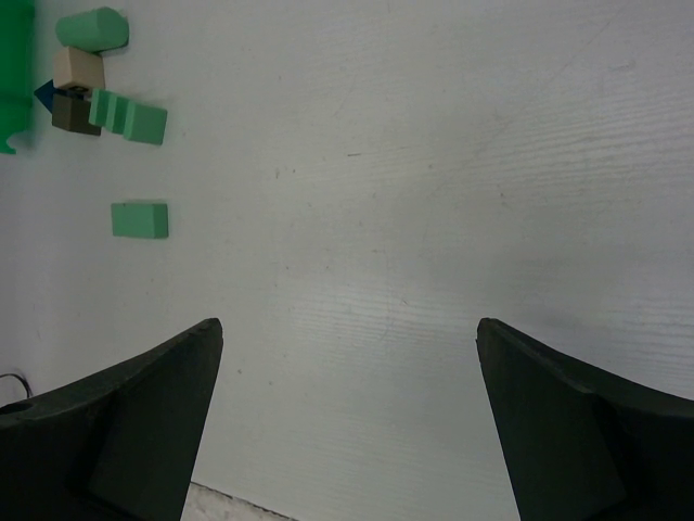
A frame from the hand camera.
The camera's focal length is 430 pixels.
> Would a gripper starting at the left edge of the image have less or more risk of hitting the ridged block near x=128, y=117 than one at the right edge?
more
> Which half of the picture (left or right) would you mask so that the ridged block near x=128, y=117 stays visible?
right
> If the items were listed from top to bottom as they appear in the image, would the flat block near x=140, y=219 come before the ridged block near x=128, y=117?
no
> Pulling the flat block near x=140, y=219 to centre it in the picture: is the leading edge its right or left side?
right
